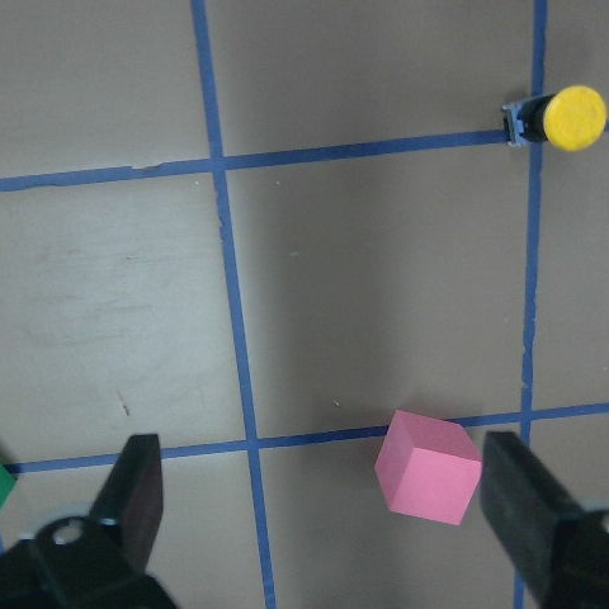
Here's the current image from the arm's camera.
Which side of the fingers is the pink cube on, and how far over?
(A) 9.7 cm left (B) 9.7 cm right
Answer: B
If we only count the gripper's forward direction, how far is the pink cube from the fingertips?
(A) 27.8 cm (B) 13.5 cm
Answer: A
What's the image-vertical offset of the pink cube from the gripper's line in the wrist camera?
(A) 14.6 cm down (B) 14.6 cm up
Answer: A
